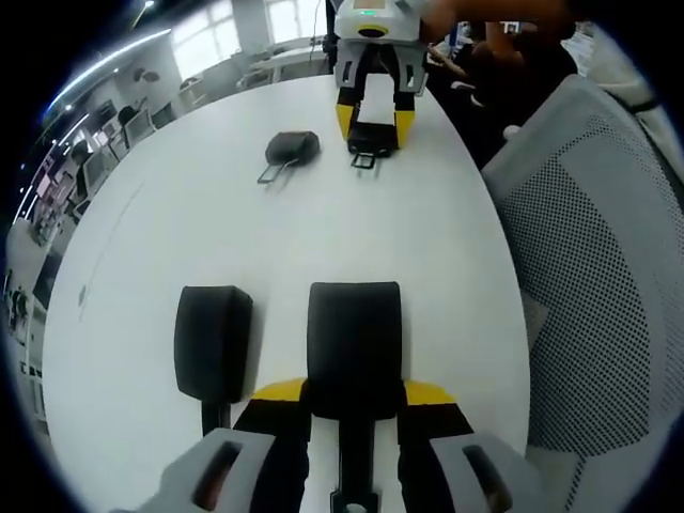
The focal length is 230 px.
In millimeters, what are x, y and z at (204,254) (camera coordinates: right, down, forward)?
(-136, -16, 176)

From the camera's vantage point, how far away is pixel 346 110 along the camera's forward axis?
20.5cm

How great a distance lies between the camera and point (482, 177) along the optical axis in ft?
0.716

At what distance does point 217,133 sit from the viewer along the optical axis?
30.5 centimetres

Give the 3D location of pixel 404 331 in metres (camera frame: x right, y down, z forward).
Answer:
(0.034, 0.039, 0.142)

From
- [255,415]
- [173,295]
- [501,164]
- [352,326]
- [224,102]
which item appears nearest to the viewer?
[255,415]

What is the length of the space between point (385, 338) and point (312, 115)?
0.347 m

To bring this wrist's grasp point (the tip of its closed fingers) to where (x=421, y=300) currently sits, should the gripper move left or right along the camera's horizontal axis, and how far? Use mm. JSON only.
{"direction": "right", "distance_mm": 45}

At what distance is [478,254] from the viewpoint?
16.8cm

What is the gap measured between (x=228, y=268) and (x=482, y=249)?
0.707 ft

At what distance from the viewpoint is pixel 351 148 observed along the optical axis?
8.72 inches

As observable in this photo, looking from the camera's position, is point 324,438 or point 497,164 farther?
point 497,164

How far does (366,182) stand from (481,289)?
0.143 m

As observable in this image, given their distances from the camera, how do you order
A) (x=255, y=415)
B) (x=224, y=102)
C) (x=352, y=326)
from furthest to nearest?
(x=224, y=102) → (x=352, y=326) → (x=255, y=415)

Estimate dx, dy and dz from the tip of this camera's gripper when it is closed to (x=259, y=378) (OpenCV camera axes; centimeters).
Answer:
(-6.5, 1.2, 1.4)

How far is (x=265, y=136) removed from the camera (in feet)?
0.884

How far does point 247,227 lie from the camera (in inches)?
7.39

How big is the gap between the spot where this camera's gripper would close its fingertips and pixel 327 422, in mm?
39

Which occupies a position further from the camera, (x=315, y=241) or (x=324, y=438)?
(x=315, y=241)

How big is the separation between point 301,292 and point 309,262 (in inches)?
0.96

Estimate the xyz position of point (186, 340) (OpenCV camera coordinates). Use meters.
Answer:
(-0.106, 0.043, 0.112)

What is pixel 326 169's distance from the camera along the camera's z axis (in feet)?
0.723

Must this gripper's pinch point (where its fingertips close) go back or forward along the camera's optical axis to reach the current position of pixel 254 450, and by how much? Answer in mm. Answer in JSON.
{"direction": "back", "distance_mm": 68}

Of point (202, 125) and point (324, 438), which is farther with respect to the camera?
point (202, 125)

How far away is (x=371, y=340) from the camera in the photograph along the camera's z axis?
0.336 ft

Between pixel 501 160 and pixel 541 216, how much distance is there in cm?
7.7

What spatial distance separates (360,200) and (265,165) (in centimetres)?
13.1
